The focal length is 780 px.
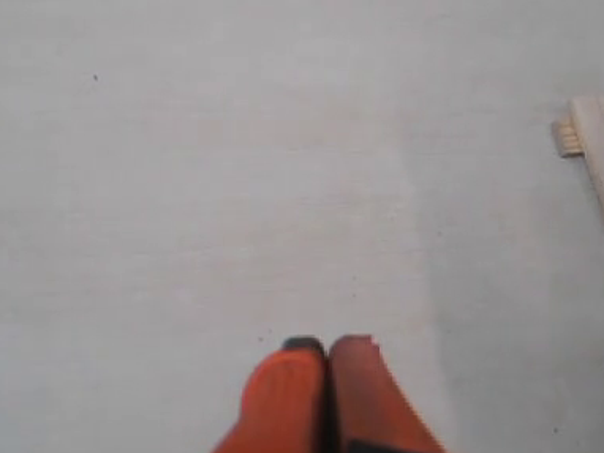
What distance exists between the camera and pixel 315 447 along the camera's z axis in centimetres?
9.1

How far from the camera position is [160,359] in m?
0.32

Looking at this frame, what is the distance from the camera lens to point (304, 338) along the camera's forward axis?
33.0cm

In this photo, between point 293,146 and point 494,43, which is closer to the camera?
point 293,146

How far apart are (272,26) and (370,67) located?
5.2cm

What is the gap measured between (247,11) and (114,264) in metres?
0.14

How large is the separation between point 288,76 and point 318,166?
4.8cm

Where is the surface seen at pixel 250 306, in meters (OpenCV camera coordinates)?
(-0.022, 0.034, 0.331)

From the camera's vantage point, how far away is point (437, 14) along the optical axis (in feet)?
1.31

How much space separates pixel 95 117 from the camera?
1.124ft

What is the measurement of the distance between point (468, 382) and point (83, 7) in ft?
0.80

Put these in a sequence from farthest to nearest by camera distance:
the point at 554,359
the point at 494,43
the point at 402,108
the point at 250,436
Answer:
the point at 494,43
the point at 402,108
the point at 554,359
the point at 250,436

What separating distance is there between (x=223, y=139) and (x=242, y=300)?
7.5cm

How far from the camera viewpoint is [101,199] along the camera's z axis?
0.33 meters

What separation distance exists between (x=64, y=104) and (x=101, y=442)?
0.14 metres

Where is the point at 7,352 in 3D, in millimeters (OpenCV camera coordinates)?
(-113, 48, 306)

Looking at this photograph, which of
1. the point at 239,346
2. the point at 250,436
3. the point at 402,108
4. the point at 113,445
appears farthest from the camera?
the point at 402,108

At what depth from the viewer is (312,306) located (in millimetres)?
336

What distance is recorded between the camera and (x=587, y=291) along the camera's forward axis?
366 millimetres

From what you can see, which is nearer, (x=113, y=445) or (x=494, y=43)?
(x=113, y=445)

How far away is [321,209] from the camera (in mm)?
351

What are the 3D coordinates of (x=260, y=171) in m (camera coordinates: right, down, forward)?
(-0.019, -0.025, 0.351)

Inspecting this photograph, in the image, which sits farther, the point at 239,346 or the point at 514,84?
the point at 514,84
